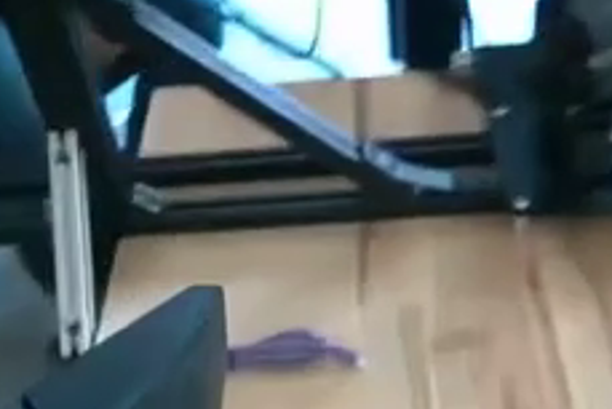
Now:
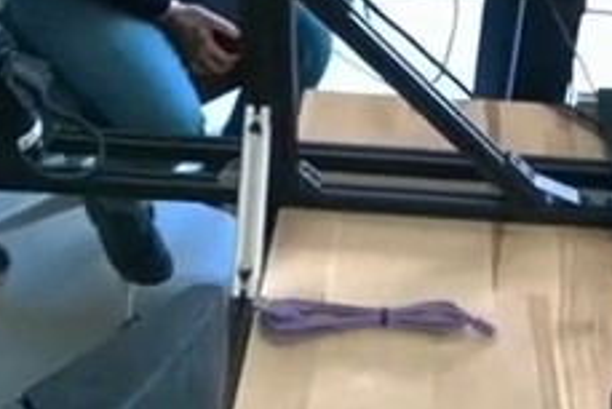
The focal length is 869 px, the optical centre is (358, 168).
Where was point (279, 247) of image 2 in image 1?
[118, 286]
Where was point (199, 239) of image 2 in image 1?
hidden
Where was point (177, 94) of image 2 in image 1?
hidden
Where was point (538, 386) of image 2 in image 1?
out of view
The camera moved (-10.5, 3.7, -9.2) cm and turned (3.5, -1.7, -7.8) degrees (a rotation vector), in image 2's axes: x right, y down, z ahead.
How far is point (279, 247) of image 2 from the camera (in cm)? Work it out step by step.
In image 1: (118, 286)
Lens distortion: small
With the camera's turn undone = (118, 286) rotated by (-3.5, 1.7, 7.8) degrees = (126, 307)
Shift in x = 126 - 279 = -153 px
Pixels from centre = 126 - 358 = -232 px
Depth = (focal length × move right - pixels from centre × move ahead) / shift = (869 × (-10.5) - (-232) × (-9.2)) / (-153) = (-9124.5 - 2134.4) / (-153) = -11258.9 / (-153) = 73.6 cm
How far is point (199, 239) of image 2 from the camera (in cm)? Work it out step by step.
In image 1: hidden, so can't triangulate
Estimated depth ≈ 183.4 cm
